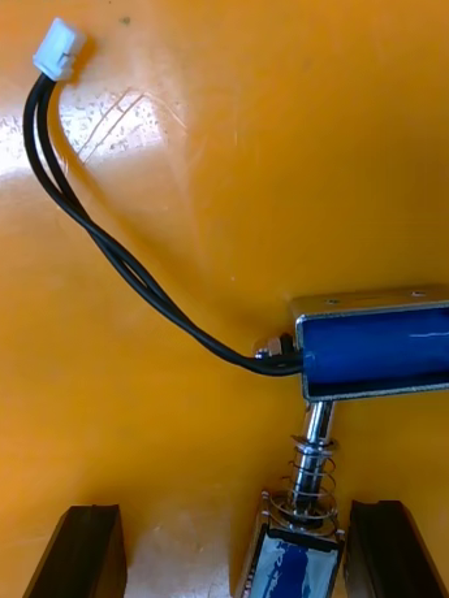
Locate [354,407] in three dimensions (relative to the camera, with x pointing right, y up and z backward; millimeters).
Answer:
(25, -21, -99)

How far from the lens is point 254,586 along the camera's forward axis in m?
0.093

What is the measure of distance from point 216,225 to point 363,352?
34mm

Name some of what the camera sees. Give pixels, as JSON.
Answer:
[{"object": "black cable", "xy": [96, 228]}]

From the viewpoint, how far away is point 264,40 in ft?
0.277

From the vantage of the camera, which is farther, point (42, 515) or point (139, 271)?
point (42, 515)

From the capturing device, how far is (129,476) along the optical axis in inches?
4.07

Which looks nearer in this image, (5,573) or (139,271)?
(139,271)

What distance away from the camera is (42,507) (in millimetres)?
106

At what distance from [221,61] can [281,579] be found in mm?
92

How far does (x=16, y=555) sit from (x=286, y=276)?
0.264 feet

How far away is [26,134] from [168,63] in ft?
0.089

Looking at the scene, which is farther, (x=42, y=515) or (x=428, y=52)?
(x=42, y=515)

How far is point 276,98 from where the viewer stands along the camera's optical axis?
3.40 inches

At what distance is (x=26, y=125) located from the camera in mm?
87

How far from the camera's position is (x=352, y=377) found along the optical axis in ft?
0.278

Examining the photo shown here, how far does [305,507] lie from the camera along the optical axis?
9.7cm

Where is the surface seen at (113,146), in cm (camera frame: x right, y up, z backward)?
(-1.9, 2.7, -8.9)
